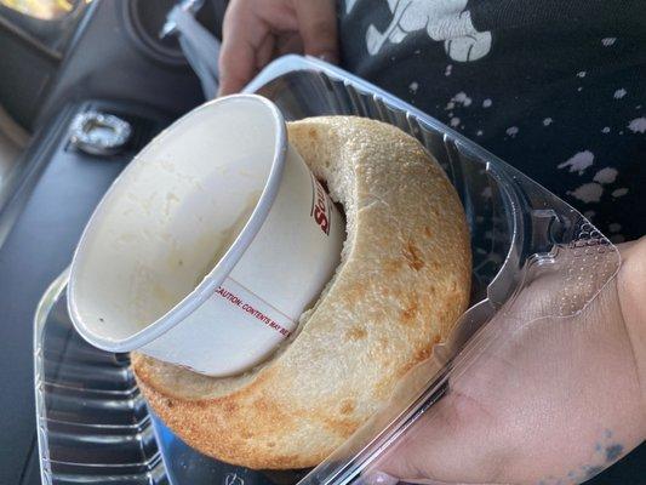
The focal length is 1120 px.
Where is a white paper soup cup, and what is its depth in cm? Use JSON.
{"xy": [206, 243], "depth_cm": 43.9}
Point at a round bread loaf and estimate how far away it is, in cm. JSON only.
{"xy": [348, 313], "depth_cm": 39.0}
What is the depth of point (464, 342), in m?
0.402
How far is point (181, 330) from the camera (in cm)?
37.8
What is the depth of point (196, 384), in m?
0.417
